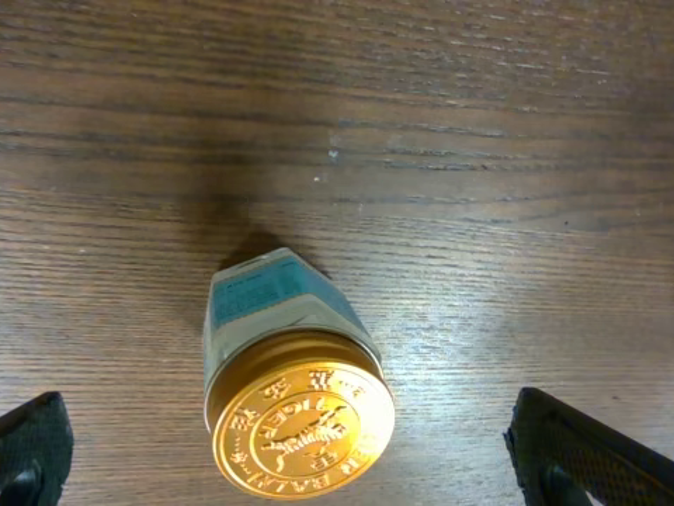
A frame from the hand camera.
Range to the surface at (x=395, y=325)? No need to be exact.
Roughly 0.15 metres from the viewpoint.
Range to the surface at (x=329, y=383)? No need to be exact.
Roughly 0.09 metres from the viewpoint.
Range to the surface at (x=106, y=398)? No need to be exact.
Roughly 0.13 metres from the viewpoint.
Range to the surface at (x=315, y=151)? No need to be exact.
Roughly 0.12 metres from the viewpoint.
